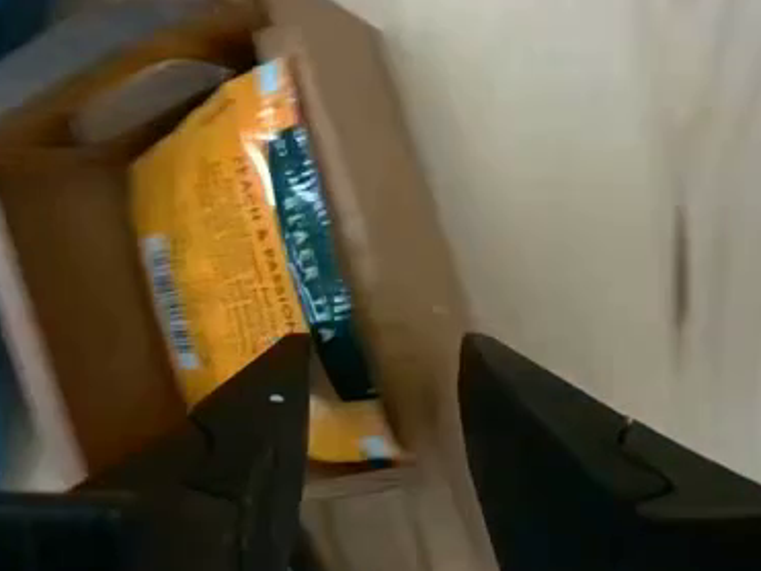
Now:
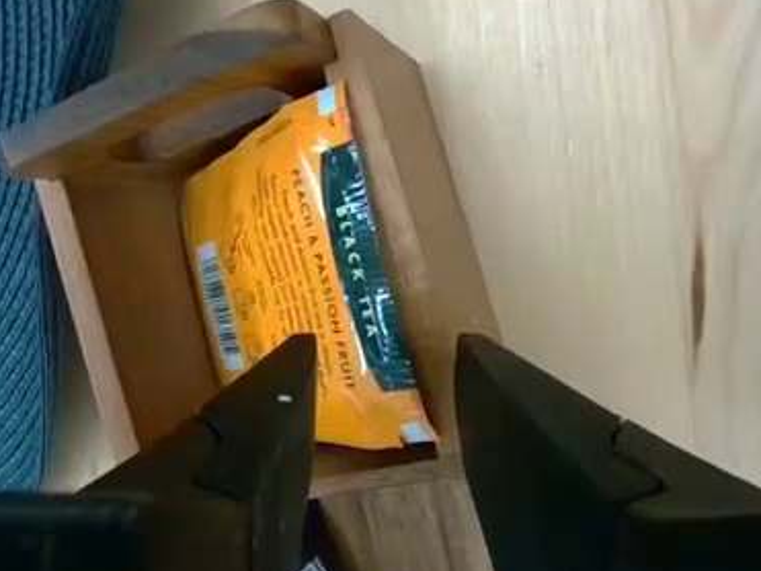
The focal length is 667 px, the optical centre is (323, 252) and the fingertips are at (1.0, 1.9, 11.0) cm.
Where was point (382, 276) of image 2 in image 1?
[337, 275]
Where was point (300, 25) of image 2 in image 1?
out of view
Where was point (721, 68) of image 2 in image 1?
[703, 23]
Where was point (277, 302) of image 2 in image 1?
[227, 301]
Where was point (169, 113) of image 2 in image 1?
[88, 92]
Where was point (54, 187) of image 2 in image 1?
out of view
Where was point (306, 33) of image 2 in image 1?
out of view
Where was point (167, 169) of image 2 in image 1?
[104, 155]
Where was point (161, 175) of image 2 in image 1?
[98, 162]
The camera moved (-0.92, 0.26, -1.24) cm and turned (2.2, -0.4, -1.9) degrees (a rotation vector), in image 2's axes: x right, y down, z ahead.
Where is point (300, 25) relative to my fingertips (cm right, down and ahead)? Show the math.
Same point in image 1: out of view, so can't triangulate
Estimated depth ≈ 10.8 cm
Right of the camera = (x - centre x) · depth / focal length = (300 - 323) · 10.8 / 667 = -0.4 cm
Down from the camera = (y - centre y) · depth / focal length = (25 - 252) · 10.8 / 667 = -3.7 cm
From the fingertips = (right, down, depth) - fingertips = (-0.4, -3.7, 10.8) - (1.0, 1.9, 11.0) = (-1.4, -5.6, -0.2) cm
Between the fingers? no
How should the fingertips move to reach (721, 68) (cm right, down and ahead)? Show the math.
Same point in image 1: (703, 23)
Lens distortion: small
With the camera's turn undone = (703, 23) rotated by (-2.2, 0.4, 1.9) degrees = (712, 63)
Shift in x = 712 - 721 = -9 px, too small to triangulate
Estimated depth ≈ 13.6 cm
Right of the camera = (x - centre x) · depth / focal length = (721 - 323) · 13.6 / 667 = 8.1 cm
Down from the camera = (y - centre y) · depth / focal length = (68 - 252) · 13.6 / 667 = -3.8 cm
From the fingertips = (right, down, depth) - fingertips = (8.1, -3.8, 13.6) - (1.0, 1.9, 11.0) = (7.1, -5.7, 2.6) cm
Between the fingers? no
